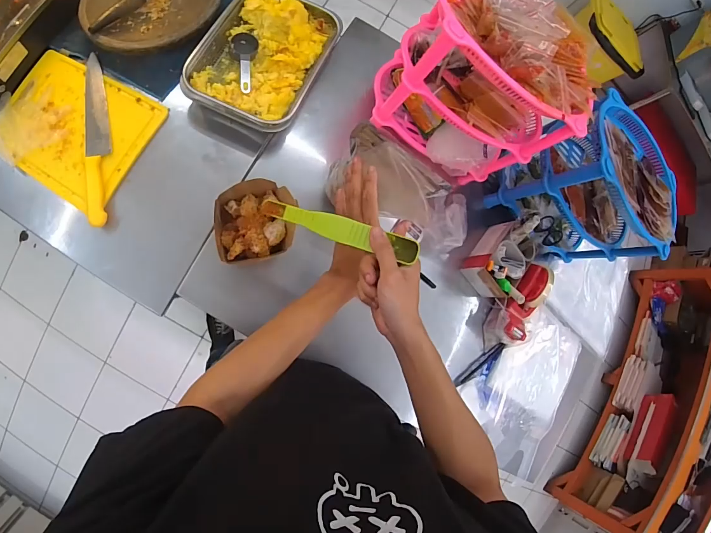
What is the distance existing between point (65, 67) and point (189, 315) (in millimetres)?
1056

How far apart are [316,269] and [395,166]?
0.930 ft

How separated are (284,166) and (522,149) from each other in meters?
0.437

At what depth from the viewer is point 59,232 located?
559 millimetres

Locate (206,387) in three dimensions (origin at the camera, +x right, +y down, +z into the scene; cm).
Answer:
(-16.1, 13.8, 39.8)

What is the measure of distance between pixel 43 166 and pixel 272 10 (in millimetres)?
538

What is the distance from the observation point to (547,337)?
2.727ft

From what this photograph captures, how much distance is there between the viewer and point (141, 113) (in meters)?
0.599

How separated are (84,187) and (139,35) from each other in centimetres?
31.8

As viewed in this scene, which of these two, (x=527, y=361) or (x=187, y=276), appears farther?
(x=527, y=361)

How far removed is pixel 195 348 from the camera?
1394 mm

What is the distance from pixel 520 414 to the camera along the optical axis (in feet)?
2.641

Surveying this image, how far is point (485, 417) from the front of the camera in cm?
78.0

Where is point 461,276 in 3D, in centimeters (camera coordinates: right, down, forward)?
(22.2, 2.0, 78.9)

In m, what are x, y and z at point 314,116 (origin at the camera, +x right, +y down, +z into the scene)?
(-0.070, -0.290, 0.718)

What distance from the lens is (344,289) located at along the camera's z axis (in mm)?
538

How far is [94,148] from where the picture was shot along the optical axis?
21.89 inches

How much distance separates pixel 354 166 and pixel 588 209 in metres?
0.493

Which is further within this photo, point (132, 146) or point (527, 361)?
point (527, 361)

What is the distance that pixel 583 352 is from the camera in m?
0.883
